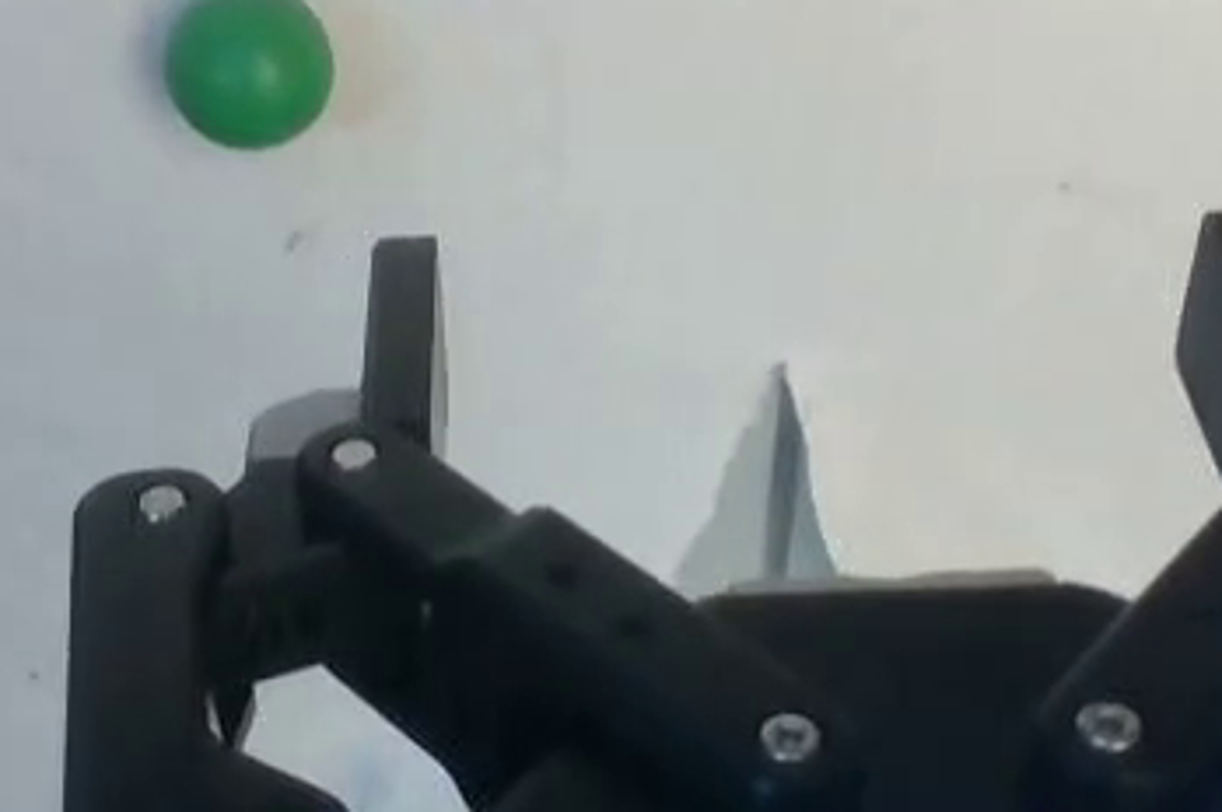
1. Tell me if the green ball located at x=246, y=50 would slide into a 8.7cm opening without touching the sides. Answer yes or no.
Yes
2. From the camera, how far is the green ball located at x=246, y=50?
548mm
